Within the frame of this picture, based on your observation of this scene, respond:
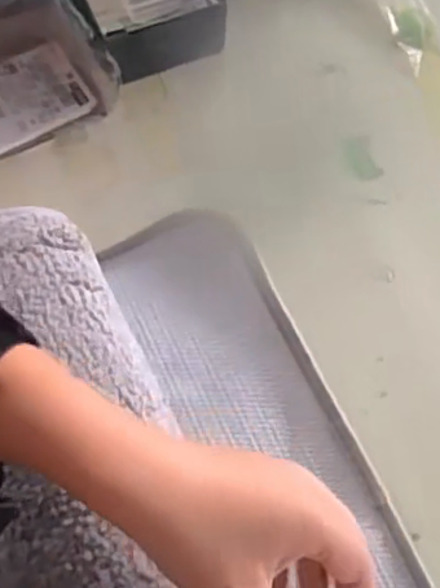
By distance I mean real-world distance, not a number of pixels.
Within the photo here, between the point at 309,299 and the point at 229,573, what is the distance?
0.29 m

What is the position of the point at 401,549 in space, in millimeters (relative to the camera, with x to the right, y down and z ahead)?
(118, 165, 493)

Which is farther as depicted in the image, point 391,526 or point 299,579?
point 391,526

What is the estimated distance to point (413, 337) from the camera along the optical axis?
0.57 meters

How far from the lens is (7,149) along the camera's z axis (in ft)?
2.03

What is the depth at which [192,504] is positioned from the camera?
307 millimetres

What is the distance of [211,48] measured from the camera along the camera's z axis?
2.078 feet

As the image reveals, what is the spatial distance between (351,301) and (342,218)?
0.07 meters

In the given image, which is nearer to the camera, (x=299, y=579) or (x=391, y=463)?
(x=299, y=579)

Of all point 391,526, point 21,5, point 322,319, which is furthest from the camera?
point 21,5

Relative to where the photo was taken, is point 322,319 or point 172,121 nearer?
point 322,319

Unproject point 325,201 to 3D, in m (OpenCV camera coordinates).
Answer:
(0.084, -0.073, 0.608)

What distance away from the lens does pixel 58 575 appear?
0.39 meters

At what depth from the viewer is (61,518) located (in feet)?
1.31

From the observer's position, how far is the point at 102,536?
1.294 feet

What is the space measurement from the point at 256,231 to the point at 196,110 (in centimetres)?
12.5

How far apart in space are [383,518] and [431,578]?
4.6 cm

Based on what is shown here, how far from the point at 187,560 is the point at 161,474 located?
0.04m

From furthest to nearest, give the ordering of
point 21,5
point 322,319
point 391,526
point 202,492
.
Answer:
point 21,5, point 322,319, point 391,526, point 202,492

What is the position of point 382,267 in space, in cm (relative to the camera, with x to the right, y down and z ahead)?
(12.4, -2.0, 58.6)

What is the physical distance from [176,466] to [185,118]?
0.39 m

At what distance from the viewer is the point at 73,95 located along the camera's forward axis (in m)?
0.64

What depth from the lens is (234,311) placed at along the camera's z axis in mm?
550
